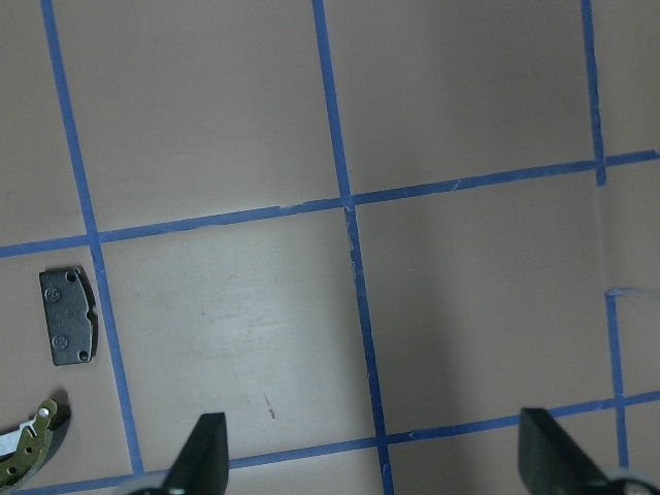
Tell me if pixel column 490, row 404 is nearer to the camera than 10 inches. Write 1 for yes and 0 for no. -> 0
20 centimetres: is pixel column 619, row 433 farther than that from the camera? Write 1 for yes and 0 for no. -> 1
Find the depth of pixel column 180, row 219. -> Roughly 44.6 centimetres from the viewpoint.
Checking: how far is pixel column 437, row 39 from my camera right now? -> Pixel column 437, row 39 sits about 43.7 centimetres away.
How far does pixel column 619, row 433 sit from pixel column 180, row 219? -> roughly 48.2 centimetres
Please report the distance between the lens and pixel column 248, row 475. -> Close to 47.4 centimetres.
